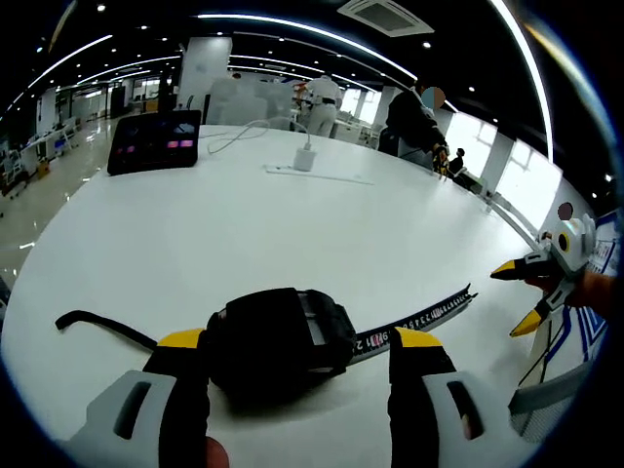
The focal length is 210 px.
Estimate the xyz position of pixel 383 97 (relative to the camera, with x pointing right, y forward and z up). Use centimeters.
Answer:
(230.2, 483.5, 423.5)

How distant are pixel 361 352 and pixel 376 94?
6.88 meters

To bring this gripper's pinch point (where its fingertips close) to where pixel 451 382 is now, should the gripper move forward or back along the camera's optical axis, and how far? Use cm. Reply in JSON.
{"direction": "back", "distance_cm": 6.4}

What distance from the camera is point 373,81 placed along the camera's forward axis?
4.78 metres

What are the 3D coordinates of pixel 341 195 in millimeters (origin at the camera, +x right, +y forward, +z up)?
(74, 434, 91)

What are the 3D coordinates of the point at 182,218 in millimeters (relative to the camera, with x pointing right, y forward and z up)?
(-174, 250, 26)

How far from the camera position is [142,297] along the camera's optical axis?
0.477ft

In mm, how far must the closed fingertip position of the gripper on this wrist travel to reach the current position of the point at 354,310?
104

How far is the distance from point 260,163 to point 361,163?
1.425ft

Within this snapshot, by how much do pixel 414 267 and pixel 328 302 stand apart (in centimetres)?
24.9

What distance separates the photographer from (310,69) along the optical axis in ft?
15.21

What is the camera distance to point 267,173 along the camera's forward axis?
0.44 meters

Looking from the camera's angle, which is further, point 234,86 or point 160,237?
point 234,86

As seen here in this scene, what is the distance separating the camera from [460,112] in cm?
374.3

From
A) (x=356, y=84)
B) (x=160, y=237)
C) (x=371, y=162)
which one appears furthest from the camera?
(x=356, y=84)

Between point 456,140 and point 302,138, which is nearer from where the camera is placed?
point 302,138

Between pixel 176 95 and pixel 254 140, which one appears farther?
pixel 176 95

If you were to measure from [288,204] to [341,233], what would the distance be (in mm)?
104

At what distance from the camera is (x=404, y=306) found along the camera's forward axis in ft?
0.73

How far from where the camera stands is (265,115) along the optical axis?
0.94 m

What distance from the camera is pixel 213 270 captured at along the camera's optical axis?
200mm

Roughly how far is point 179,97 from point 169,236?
4142mm

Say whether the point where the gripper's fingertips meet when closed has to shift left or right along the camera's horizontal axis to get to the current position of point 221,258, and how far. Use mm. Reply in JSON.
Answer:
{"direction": "left", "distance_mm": 99}

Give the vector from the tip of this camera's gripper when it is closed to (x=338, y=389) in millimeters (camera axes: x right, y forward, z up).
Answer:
(22, 18, -65)

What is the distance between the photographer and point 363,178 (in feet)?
1.89

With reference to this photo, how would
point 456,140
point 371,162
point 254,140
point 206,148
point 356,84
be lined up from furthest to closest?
point 356,84 > point 456,140 > point 371,162 > point 254,140 > point 206,148

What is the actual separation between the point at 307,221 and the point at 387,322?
18.7 centimetres
